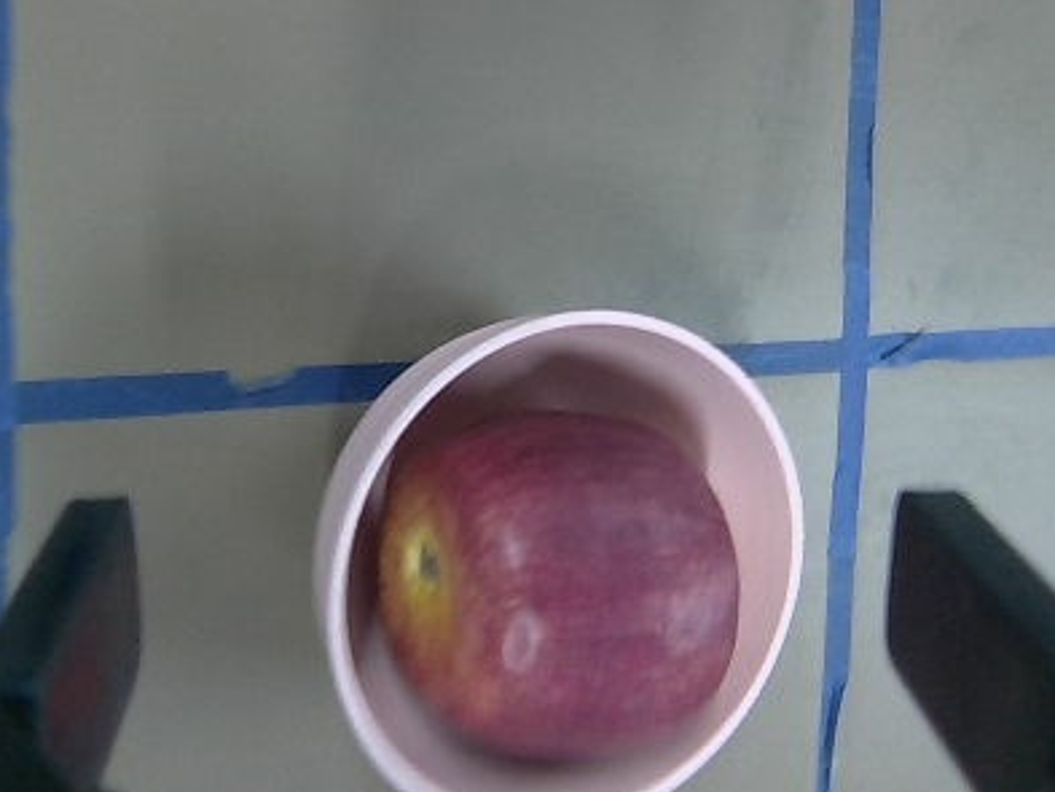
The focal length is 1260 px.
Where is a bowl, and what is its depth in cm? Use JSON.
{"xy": [602, 363], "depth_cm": 30.6}
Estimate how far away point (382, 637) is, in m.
0.285
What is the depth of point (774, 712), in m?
0.371
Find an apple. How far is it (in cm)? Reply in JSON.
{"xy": [554, 540], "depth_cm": 26.3}
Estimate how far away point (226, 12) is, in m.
0.290
